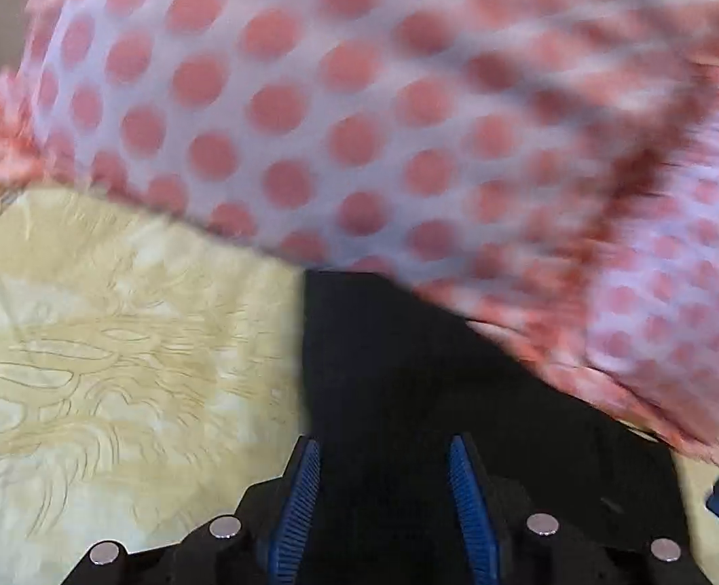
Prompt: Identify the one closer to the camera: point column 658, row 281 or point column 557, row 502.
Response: point column 557, row 502

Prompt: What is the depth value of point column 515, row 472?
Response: around 7.3 inches

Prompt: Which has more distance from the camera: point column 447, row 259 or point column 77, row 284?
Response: point column 447, row 259

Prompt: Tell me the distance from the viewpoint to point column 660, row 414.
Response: around 14.2 inches

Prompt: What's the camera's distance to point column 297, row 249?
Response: around 9.7 inches

